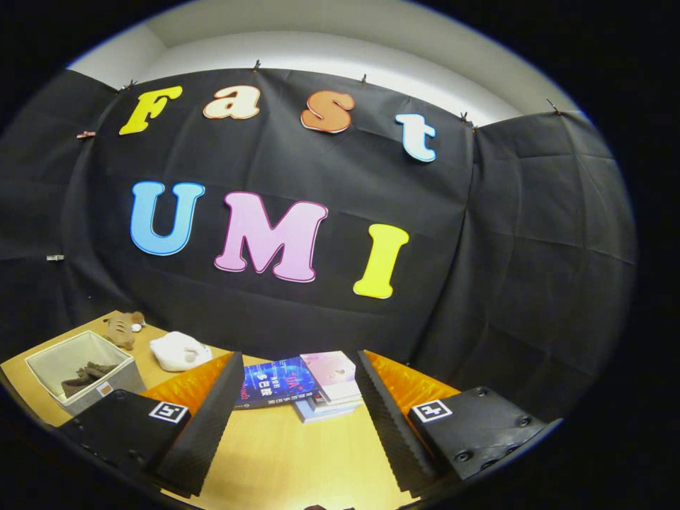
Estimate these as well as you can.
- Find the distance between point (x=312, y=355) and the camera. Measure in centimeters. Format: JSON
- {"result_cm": 66.7}
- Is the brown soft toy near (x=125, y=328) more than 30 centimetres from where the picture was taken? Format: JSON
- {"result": true}
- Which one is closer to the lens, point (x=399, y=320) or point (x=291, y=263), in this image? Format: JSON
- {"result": "point (x=291, y=263)"}
